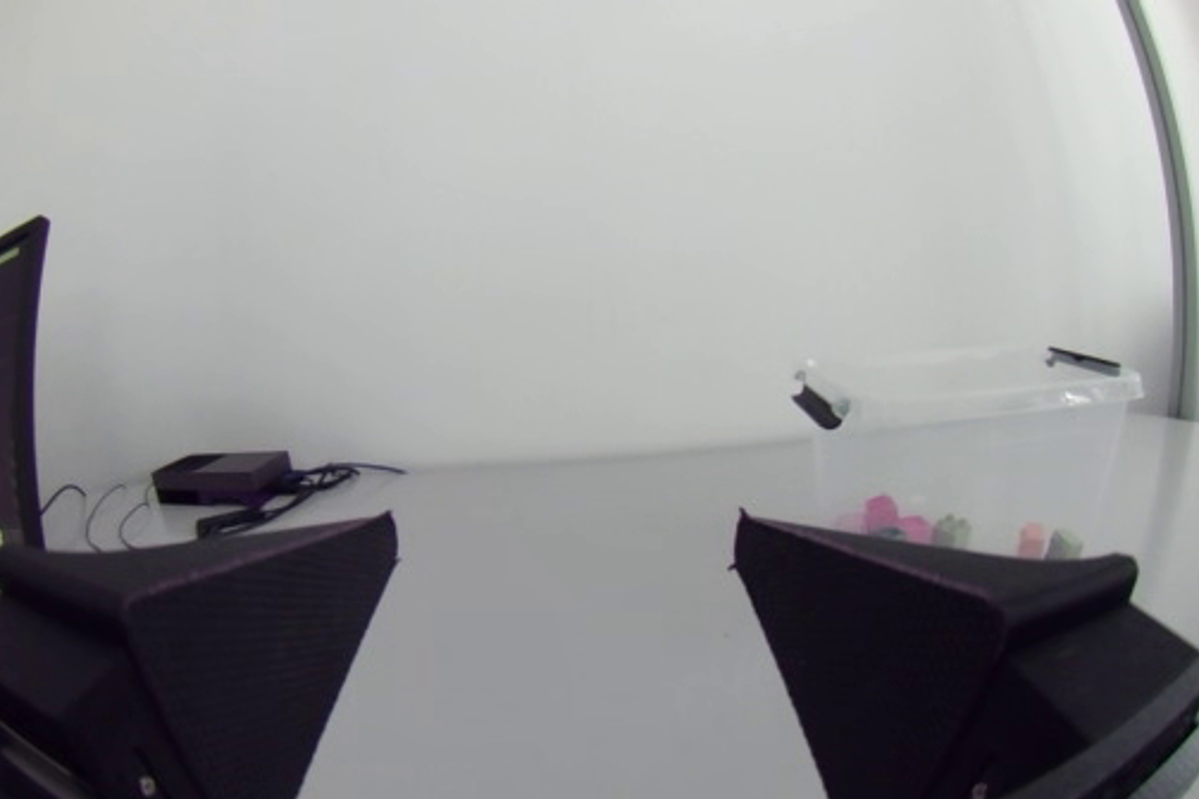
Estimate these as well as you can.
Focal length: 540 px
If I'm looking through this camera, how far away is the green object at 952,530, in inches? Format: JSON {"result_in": 11.5}
